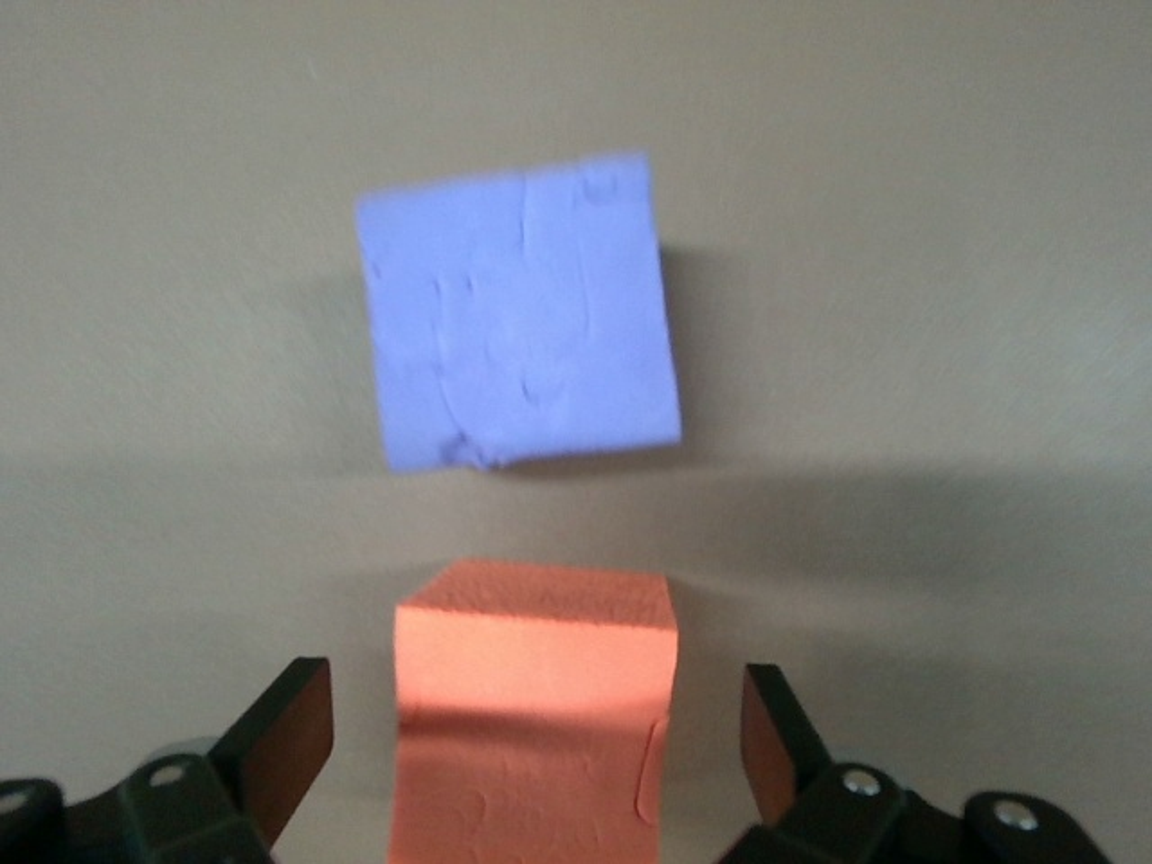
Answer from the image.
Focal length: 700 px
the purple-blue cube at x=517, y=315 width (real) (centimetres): 6.0
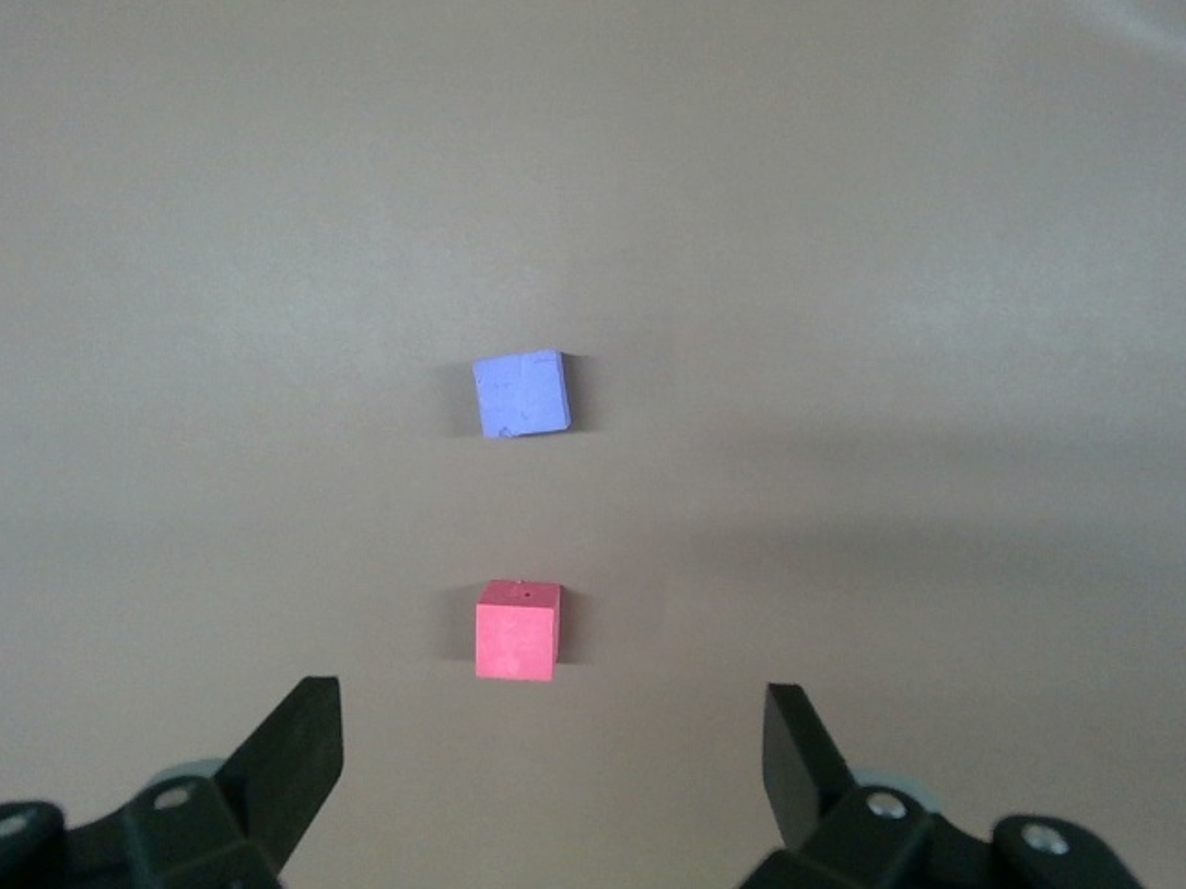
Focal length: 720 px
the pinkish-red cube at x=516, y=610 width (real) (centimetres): 6.3
